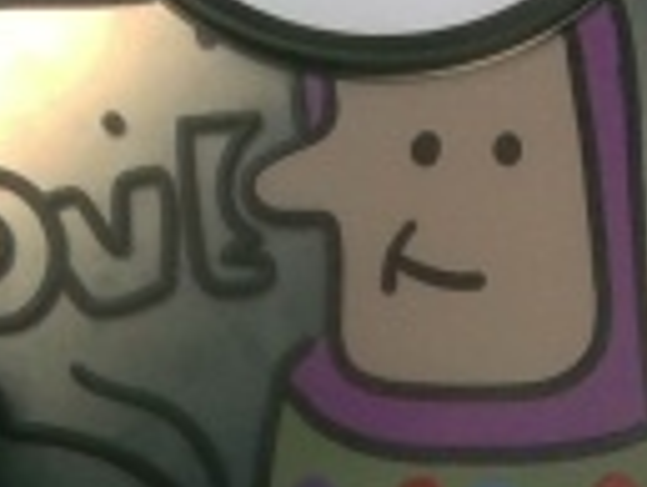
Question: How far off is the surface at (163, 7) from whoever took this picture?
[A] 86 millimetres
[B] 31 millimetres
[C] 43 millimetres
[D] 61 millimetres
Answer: [A]

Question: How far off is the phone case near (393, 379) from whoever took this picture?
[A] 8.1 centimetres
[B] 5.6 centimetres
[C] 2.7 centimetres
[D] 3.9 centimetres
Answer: [A]

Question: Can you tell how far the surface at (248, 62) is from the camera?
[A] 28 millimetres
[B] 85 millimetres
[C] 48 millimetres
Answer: [B]

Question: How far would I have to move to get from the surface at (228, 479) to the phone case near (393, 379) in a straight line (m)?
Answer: 0.014 metres

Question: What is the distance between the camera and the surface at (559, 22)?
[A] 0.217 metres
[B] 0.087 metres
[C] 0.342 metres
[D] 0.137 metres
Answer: [B]

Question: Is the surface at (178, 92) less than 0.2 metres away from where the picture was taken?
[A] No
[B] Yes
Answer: [B]

